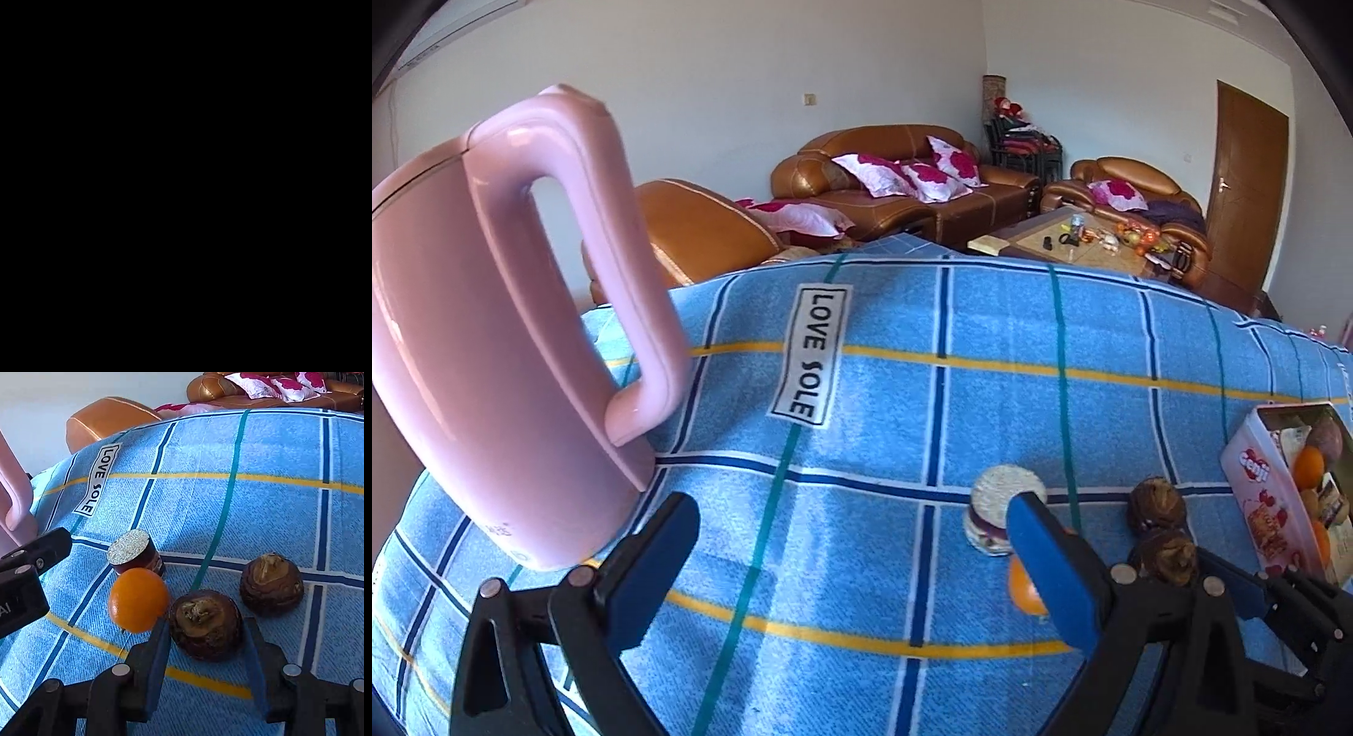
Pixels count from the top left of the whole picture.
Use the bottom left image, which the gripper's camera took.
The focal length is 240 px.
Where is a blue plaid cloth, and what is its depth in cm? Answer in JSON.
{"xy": [278, 511], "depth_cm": 17.3}
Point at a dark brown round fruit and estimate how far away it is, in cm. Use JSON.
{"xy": [206, 624], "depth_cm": 10.9}
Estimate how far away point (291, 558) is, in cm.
15.3
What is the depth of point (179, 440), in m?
0.218
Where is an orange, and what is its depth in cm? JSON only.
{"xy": [137, 600], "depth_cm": 12.6}
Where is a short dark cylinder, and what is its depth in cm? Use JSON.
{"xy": [136, 556], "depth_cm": 14.7}
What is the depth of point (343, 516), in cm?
15.7
